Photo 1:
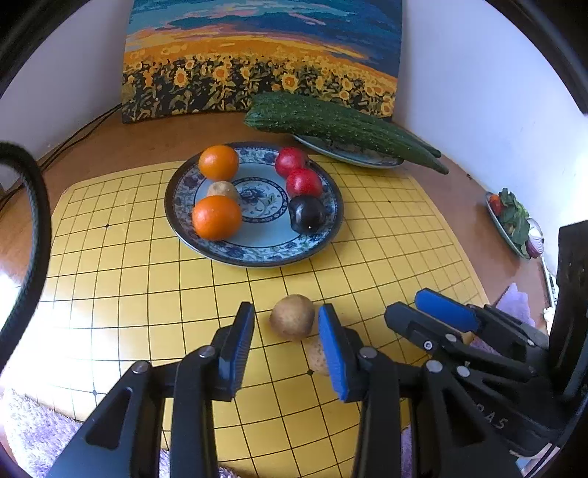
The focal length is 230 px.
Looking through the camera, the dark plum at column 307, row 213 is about 15.6cm away.
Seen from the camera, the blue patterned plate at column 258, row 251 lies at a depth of 15.5cm.
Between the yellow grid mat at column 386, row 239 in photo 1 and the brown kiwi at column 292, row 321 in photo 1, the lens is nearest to the brown kiwi.
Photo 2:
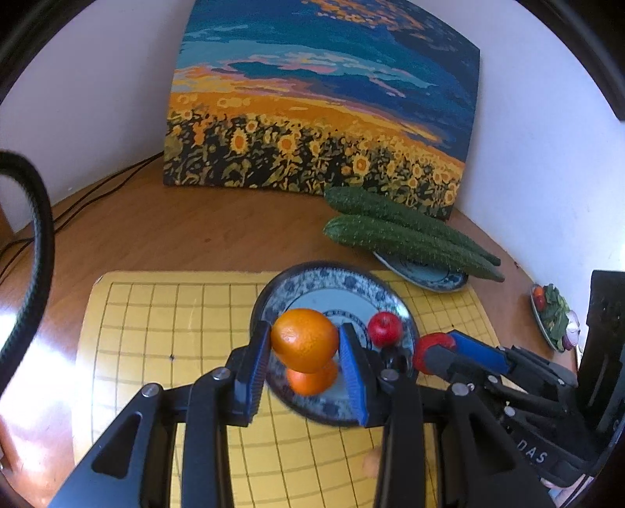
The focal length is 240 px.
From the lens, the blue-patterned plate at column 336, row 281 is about 22.4cm away.
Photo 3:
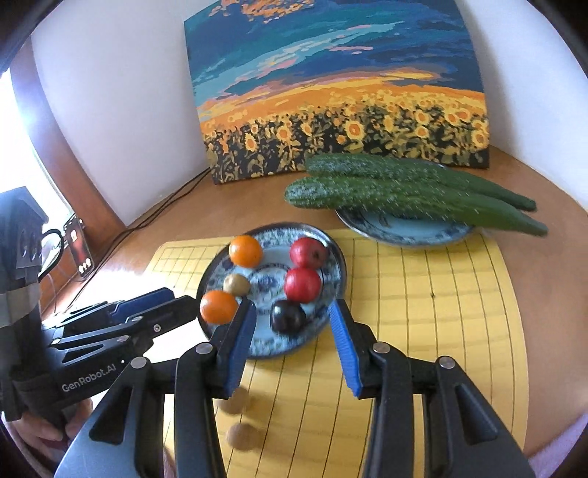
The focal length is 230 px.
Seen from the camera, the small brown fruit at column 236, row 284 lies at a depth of 19.7cm.
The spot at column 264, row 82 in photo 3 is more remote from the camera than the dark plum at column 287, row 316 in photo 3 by 13.0cm.
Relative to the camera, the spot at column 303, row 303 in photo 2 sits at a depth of 20.3cm.
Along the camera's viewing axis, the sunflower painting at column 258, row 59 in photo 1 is 25.2cm out.
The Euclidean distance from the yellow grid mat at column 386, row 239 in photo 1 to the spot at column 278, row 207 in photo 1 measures 10.3cm.
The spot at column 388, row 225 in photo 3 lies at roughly 21.3cm from the camera.
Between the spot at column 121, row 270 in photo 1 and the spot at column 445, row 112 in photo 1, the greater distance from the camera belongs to the spot at column 445, row 112 in photo 1.
